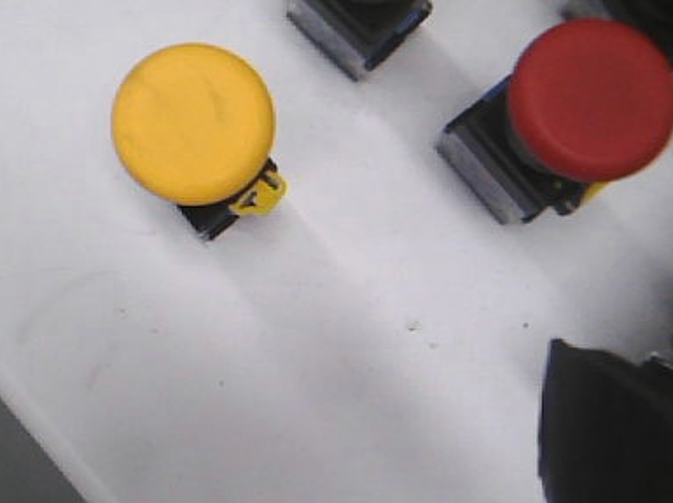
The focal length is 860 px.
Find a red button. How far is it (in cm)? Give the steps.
Position in the image: (593, 86)
Endpoints: (592, 20), (592, 180)
Span in the image = 180 - 20 = 160 px
True span ≈ 3.7 cm
Distance = focal length * true span / span in the image = 860 * 3.7 / 160 = 19.9 cm
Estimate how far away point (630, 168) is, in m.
0.19
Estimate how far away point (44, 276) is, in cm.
26.4
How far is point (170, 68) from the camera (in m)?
0.20
